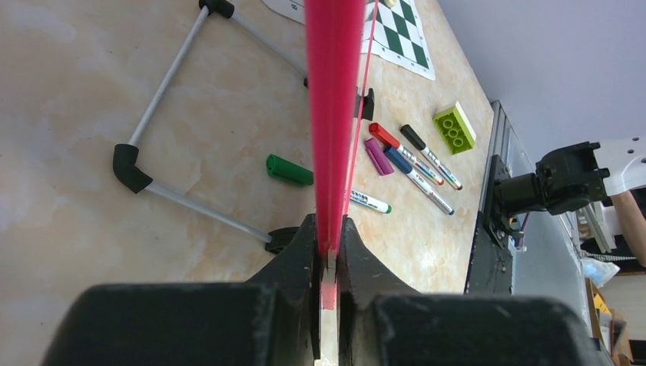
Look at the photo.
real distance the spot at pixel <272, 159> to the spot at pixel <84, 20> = 13.0cm.
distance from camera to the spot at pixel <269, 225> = 22.7cm.
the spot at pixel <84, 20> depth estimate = 17.9cm.
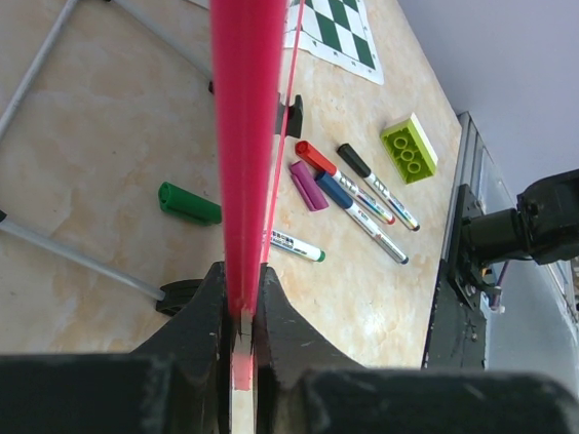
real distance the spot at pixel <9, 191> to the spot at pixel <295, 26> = 30.6cm.
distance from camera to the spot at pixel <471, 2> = 71.2cm.
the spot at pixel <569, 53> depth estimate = 71.8cm.
